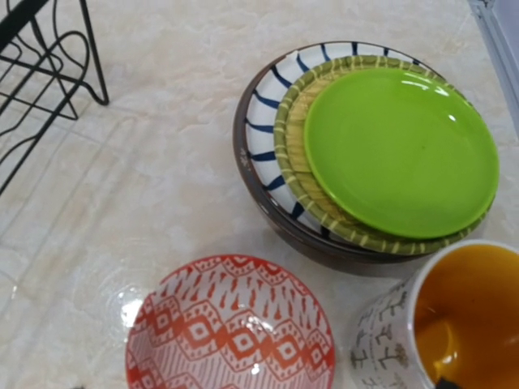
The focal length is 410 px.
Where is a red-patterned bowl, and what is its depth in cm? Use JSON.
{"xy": [229, 322], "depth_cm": 26.8}
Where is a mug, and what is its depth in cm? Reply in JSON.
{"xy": [446, 324], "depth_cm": 27.3}
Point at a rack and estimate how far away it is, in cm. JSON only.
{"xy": [57, 73], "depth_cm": 36.0}
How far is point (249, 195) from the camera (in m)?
0.325
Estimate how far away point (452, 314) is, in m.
0.264
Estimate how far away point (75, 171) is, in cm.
32.9
